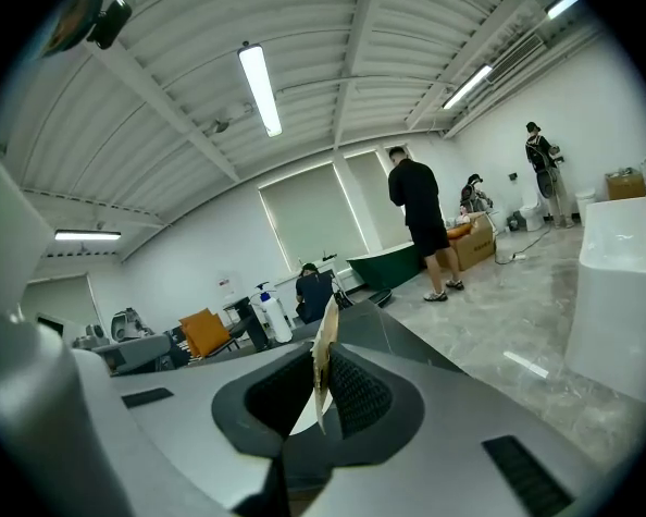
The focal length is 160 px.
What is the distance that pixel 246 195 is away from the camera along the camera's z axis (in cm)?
293.3

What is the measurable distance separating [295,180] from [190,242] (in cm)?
247.7

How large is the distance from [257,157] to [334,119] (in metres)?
1.490

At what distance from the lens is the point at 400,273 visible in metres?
2.492

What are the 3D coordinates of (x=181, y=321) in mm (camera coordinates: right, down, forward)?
(-1668, 734, 1495)

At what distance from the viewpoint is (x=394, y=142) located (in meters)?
3.090

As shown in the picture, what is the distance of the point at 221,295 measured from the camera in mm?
2837

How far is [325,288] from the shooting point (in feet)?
6.233

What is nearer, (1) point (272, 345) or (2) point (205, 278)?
(1) point (272, 345)

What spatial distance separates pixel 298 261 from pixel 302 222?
75.7 centimetres

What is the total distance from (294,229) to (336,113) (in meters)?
2.129

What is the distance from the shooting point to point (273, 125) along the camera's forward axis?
5.379 ft

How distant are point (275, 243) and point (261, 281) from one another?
2.517ft

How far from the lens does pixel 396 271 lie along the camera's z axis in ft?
8.128

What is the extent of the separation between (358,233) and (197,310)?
3689 mm

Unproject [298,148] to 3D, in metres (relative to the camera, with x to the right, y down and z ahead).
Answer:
(-0.455, -2.069, 2.754)

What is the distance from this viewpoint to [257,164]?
270.5cm

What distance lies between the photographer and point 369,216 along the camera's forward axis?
3.136 metres

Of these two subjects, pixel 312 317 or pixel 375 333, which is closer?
pixel 375 333

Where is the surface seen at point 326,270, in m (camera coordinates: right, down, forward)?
(0.060, 0.187, 2.549)

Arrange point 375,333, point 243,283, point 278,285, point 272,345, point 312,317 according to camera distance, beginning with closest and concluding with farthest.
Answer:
point 375,333
point 272,345
point 312,317
point 278,285
point 243,283

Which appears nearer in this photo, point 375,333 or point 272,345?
point 375,333

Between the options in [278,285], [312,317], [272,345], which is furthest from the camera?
[278,285]
